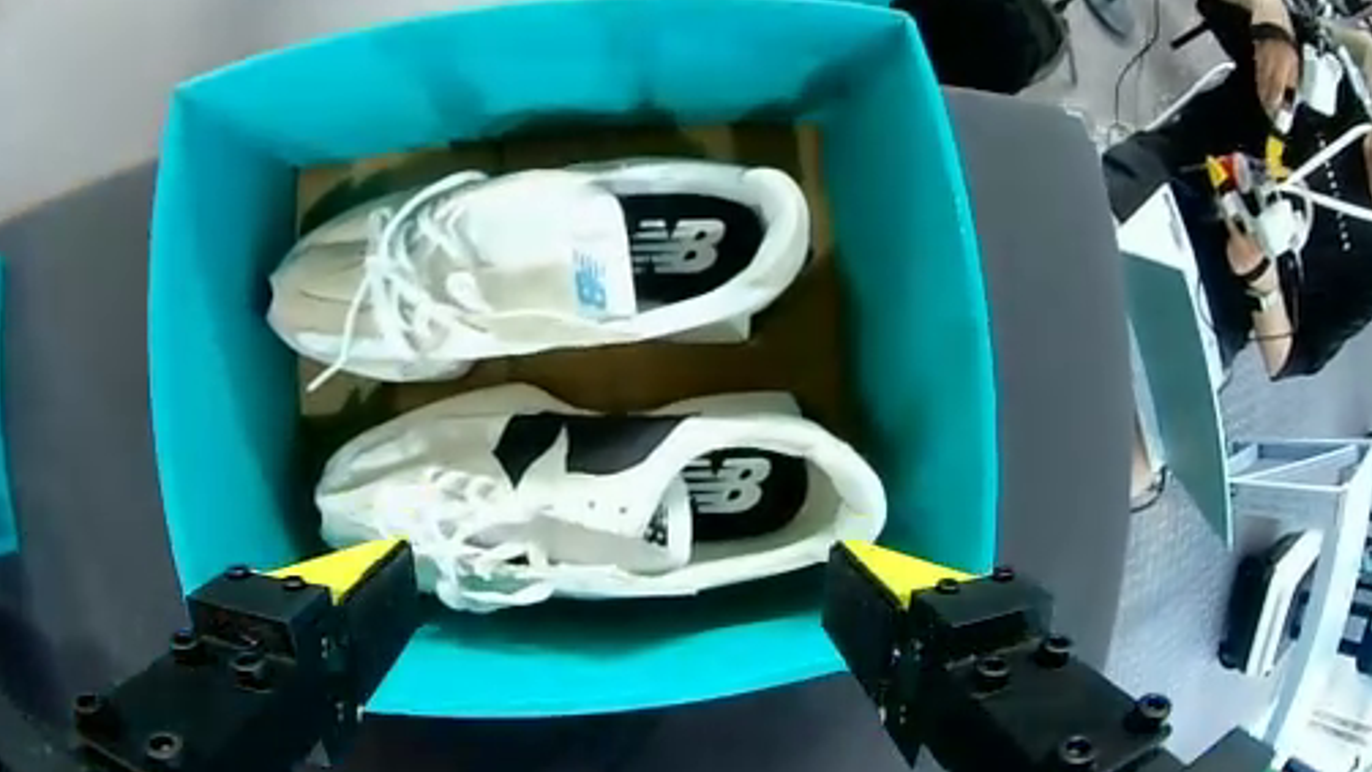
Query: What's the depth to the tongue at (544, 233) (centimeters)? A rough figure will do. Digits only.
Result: 24
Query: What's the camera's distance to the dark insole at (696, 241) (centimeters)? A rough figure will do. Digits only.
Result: 29
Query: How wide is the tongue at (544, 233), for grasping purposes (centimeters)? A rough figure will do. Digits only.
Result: 7
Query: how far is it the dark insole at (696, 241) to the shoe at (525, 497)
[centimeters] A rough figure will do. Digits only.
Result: 15
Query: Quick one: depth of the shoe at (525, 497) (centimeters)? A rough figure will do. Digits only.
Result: 24
